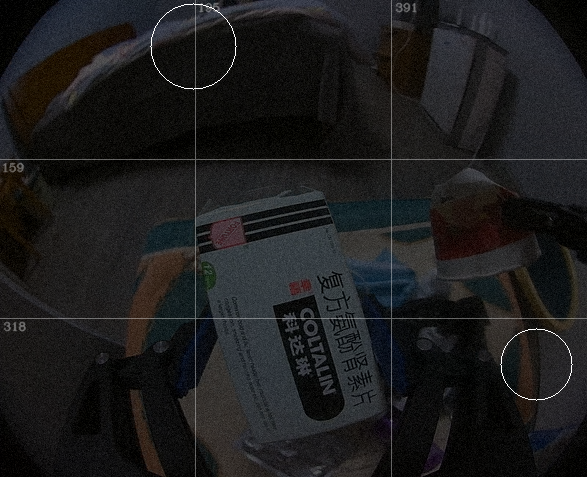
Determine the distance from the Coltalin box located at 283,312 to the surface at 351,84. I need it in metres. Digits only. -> 0.673
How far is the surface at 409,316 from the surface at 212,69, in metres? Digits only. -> 0.762
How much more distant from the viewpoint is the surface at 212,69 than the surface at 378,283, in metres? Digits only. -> 0.298
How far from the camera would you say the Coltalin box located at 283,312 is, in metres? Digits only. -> 0.098
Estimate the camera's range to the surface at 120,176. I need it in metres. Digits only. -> 0.765
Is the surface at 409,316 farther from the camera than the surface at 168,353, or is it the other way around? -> surface at 409,316
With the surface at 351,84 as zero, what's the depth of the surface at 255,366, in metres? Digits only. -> -0.436
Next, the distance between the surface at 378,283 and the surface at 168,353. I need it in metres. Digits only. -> 0.190
